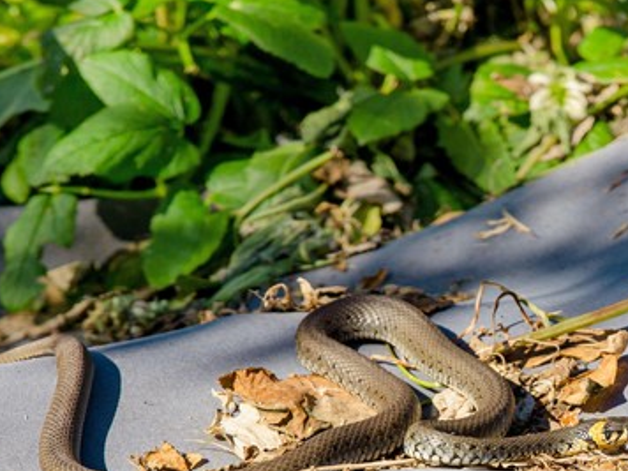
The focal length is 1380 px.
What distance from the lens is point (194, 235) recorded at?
5.91 meters

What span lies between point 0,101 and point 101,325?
1.29 m

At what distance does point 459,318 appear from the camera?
4886 mm

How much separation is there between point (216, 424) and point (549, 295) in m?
1.45

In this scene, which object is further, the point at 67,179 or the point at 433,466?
the point at 67,179

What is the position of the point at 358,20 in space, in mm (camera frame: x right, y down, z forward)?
(222, -1060, 6822)

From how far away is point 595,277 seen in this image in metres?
5.10

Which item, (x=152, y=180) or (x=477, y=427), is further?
(x=152, y=180)

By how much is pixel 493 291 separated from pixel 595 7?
7.03 feet

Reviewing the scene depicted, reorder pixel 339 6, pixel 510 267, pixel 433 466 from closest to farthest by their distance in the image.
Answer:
1. pixel 433 466
2. pixel 510 267
3. pixel 339 6

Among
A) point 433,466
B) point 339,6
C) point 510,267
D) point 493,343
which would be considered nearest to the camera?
point 433,466

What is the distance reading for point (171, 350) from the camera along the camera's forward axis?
472cm

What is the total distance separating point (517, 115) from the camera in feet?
21.4

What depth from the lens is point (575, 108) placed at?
20.7ft

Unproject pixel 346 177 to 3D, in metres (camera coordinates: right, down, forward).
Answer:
(0.15, -0.26, 6.28)

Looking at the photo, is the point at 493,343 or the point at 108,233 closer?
the point at 493,343

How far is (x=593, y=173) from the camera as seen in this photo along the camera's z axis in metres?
5.82

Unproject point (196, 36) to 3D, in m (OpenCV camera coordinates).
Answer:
(-0.56, -0.96, 6.69)

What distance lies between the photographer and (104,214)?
684cm

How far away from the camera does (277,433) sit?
13.4ft

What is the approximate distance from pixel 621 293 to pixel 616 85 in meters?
1.85

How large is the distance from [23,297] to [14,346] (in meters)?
0.45

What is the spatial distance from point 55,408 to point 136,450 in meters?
0.28
